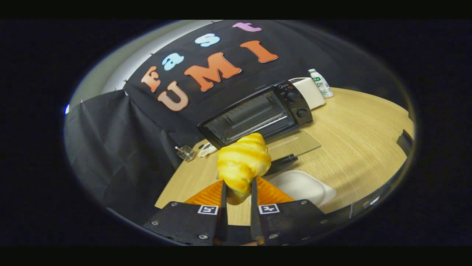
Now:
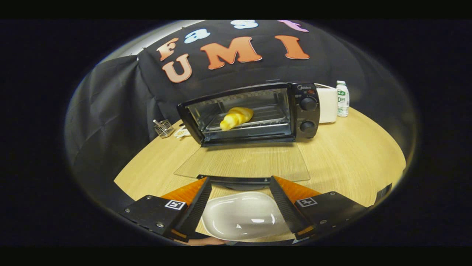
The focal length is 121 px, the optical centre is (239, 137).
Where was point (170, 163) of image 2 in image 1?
[204, 178]
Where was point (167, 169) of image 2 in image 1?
[204, 183]
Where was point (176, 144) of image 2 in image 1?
[203, 162]
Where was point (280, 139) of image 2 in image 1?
[288, 129]
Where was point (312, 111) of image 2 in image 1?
[299, 100]
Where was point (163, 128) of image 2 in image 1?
[186, 153]
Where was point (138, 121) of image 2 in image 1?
[156, 155]
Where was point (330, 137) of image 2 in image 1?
[327, 115]
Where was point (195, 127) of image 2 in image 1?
[218, 140]
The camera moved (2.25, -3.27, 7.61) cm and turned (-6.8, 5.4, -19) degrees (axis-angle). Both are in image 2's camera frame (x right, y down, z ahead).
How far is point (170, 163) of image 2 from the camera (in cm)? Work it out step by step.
Match in image 1: (204, 178)
Lens distortion: too large to triangulate
Depth by eye ≈ 38.5 cm
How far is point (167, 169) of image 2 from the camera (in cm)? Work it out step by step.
Match in image 1: (204, 183)
Lens distortion: too large to triangulate
Depth by eye ≈ 35.3 cm
